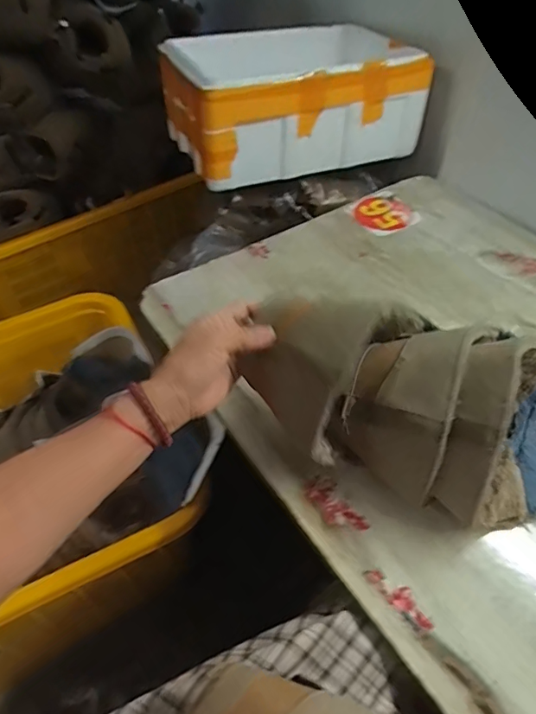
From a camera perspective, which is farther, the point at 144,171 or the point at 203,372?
the point at 144,171

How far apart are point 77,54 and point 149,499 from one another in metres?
0.830

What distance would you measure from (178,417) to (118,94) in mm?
954

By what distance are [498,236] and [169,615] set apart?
852mm

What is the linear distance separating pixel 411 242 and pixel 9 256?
0.865m

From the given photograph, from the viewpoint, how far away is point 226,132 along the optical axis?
748 millimetres

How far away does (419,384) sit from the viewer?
1.410 feet

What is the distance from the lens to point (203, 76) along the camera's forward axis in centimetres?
91.0

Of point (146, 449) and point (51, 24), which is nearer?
point (146, 449)

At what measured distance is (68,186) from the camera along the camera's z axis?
117.0cm

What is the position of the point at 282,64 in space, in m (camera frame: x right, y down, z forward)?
(0.028, -0.568, 0.955)

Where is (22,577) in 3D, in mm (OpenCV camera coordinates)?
(-175, 157, 350)

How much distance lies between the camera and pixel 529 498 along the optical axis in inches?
19.24

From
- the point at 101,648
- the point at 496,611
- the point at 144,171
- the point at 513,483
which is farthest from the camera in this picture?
the point at 144,171

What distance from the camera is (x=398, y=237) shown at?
813 millimetres

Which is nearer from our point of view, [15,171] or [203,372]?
[203,372]

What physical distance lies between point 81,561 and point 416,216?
0.728m

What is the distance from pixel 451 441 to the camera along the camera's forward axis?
0.421m

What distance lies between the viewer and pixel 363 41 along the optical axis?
0.967 meters

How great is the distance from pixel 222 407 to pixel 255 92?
19.03 inches

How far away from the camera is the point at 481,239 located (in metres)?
0.797

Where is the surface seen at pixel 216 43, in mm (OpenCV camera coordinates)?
(-94, -571, 895)

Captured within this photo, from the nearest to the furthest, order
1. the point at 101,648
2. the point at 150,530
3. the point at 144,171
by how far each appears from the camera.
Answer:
1. the point at 150,530
2. the point at 101,648
3. the point at 144,171
